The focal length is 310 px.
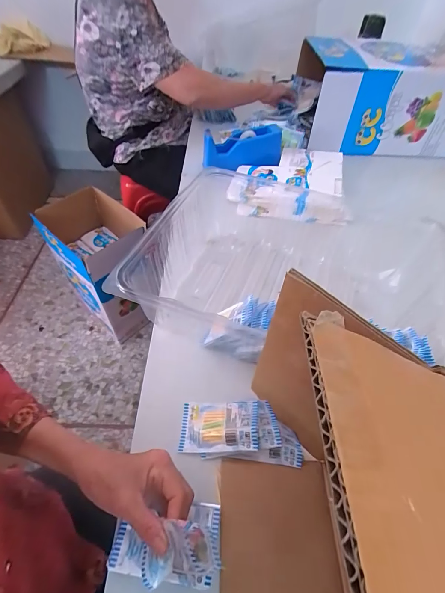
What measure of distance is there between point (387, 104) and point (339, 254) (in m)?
0.51

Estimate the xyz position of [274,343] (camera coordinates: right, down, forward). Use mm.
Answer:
(56, 51, 331)

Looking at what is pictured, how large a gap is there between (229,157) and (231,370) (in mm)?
594

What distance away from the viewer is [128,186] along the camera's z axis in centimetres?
117.4

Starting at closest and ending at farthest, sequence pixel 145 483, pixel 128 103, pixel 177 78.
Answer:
pixel 145 483, pixel 177 78, pixel 128 103

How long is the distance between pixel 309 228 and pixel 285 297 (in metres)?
0.46

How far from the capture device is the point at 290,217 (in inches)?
28.36

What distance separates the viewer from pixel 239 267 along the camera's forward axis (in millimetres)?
631

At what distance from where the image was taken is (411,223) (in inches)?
21.32

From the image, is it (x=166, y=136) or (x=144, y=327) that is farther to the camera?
(x=144, y=327)

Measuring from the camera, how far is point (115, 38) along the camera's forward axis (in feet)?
2.46

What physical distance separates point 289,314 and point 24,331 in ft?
4.30

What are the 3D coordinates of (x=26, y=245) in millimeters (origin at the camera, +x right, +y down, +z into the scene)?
(-979, -255, 1534)

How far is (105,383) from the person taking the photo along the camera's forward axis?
44.62 inches

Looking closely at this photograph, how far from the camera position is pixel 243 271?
2.057 feet

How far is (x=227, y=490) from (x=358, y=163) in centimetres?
88.2

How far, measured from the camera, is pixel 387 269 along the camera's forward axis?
1.958 feet

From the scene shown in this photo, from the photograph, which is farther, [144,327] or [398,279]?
[144,327]

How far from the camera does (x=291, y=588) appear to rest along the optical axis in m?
0.32

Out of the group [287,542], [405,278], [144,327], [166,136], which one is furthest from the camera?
[144,327]

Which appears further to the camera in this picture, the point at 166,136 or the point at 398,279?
the point at 166,136

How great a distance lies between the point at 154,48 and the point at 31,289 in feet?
3.70

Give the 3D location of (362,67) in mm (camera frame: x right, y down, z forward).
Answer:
(326, -534, 717)
